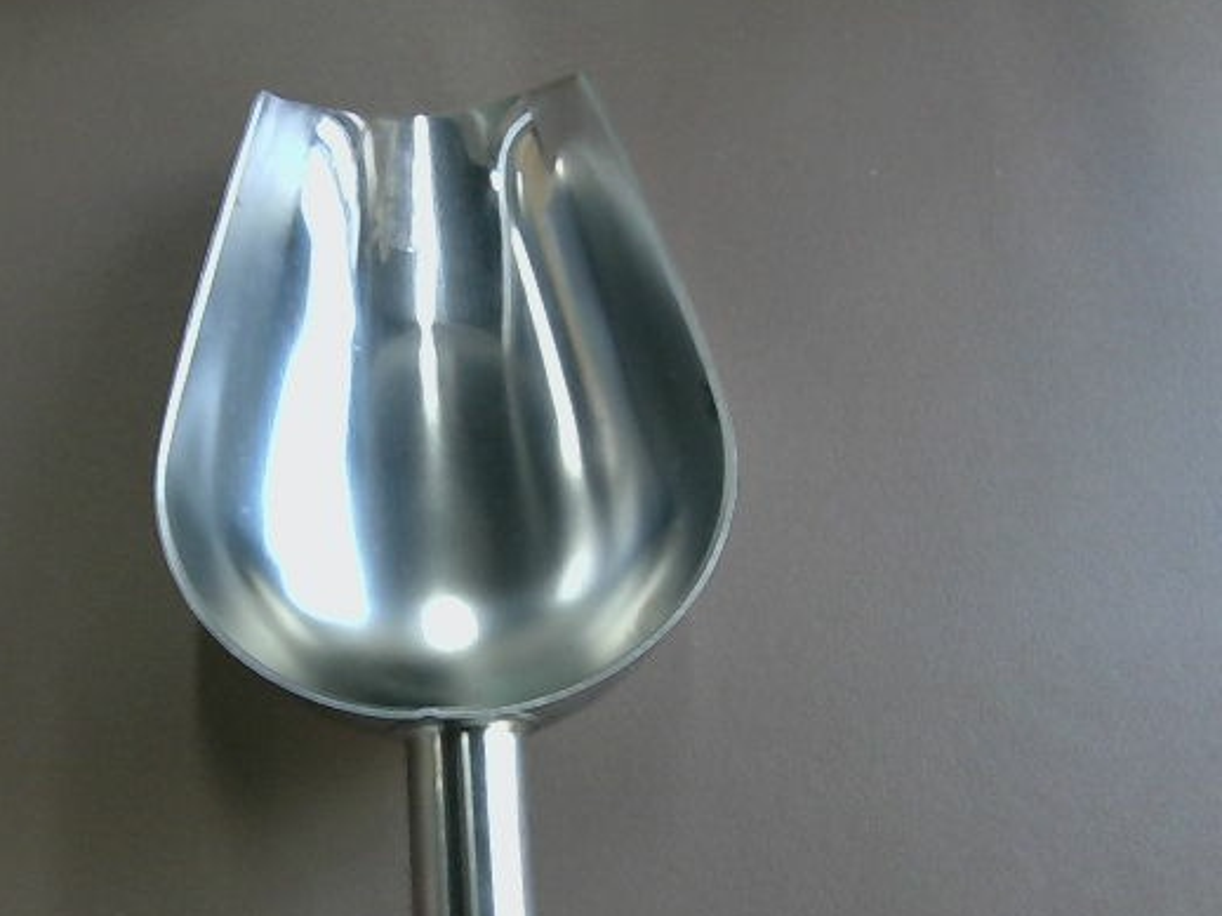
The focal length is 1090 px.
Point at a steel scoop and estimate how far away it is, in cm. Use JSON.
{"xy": [446, 481], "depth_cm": 20.0}
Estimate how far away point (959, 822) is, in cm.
20.6
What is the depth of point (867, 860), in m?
0.204
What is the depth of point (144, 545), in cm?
22.1
